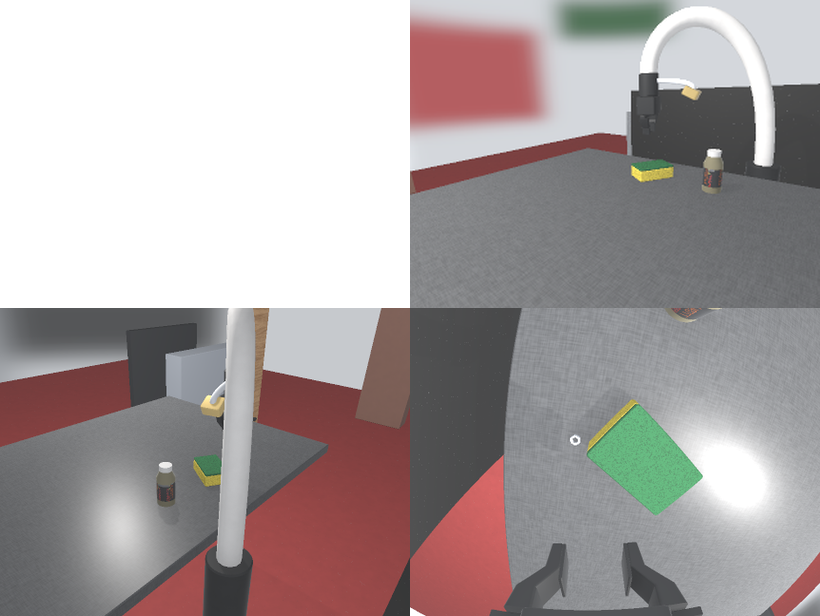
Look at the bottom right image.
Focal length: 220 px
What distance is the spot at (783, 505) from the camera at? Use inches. I'd say 11.3in.
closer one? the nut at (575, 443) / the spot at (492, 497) That's the nut at (575, 443).
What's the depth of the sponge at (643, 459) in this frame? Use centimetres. It's about 20.2cm away.
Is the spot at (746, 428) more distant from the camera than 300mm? no
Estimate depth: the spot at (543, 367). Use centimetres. Approximately 19.7cm.
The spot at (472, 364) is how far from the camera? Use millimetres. About 579mm from the camera.
